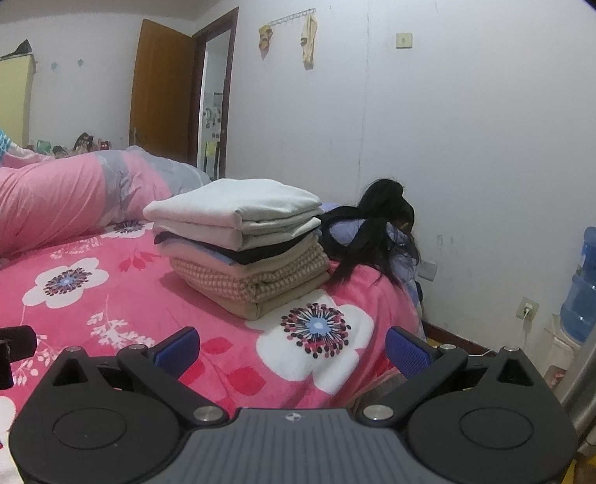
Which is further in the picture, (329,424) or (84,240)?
(84,240)

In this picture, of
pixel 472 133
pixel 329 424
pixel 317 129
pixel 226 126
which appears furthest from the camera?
pixel 226 126

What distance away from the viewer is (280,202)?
1.583 feet

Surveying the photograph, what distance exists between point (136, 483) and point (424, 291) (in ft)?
4.516

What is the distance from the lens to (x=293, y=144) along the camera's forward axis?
167.3cm

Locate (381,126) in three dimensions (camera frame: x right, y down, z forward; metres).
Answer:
(0.393, -0.547, 1.263)

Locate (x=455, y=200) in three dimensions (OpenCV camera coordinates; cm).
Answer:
(66.0, -18.2, 108.8)

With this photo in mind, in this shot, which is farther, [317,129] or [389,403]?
[317,129]

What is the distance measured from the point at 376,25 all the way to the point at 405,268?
1244 millimetres

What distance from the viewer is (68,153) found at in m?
1.789

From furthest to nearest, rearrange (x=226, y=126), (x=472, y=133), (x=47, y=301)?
(x=226, y=126), (x=472, y=133), (x=47, y=301)

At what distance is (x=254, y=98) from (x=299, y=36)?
1.824 feet

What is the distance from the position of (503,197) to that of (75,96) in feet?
9.944

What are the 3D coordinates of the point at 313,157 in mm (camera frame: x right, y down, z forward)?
(86, -475, 1587)

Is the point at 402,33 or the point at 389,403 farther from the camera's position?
the point at 402,33

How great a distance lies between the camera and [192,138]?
2668 millimetres

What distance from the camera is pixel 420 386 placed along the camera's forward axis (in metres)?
0.063

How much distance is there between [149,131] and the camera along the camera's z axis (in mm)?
2132

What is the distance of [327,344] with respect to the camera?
0.455 m

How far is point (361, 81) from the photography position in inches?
50.14

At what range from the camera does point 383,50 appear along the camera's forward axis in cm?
114.9

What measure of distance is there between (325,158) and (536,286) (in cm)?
121.1

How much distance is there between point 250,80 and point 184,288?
5.777 feet
